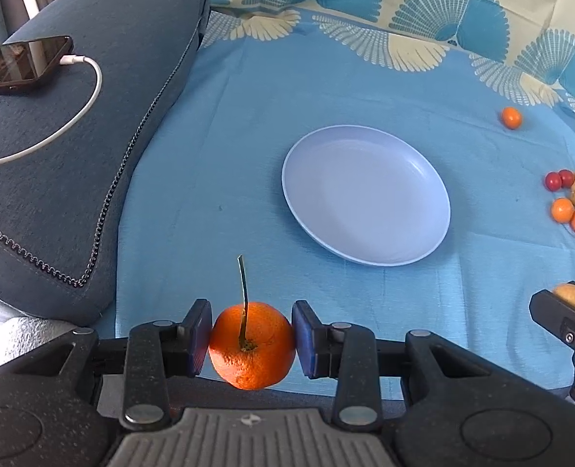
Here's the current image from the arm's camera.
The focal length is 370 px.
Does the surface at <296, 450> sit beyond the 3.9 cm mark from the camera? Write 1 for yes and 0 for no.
1
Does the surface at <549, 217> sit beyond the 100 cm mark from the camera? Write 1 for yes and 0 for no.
0
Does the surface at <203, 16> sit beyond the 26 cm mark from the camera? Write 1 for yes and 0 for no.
1
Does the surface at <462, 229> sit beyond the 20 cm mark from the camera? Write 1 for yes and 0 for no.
1
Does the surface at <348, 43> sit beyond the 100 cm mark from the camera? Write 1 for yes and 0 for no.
0
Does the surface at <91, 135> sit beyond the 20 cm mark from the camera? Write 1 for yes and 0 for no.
1
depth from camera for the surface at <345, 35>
58.2 cm
